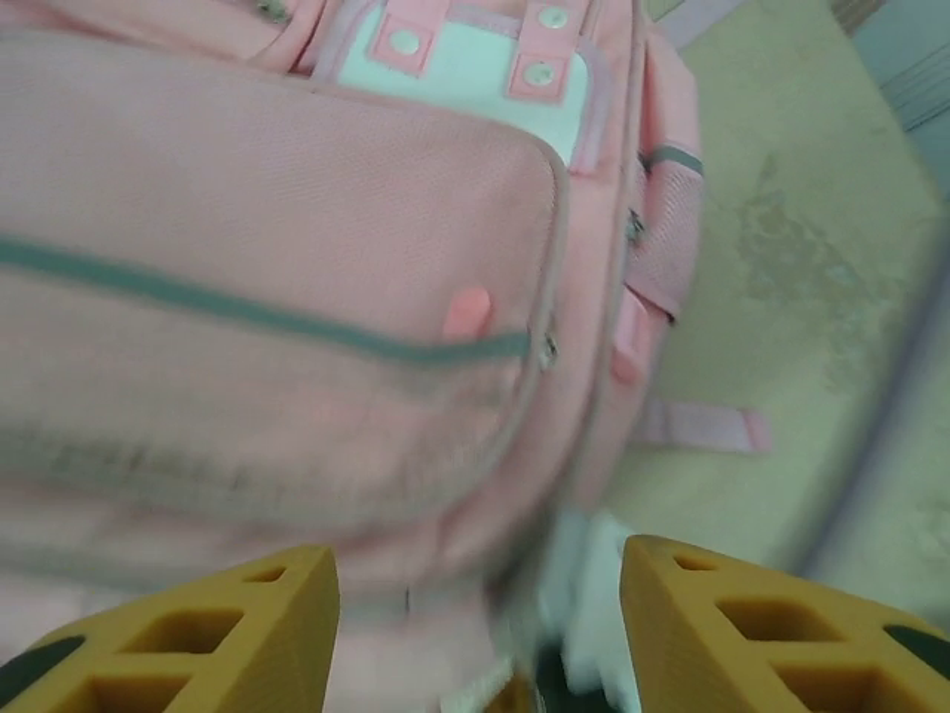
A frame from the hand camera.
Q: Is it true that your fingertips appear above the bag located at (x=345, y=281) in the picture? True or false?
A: false
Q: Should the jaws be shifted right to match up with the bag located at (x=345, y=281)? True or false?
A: false
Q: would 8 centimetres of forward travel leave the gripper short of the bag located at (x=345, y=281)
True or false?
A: true
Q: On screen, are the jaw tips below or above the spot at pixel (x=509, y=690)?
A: above
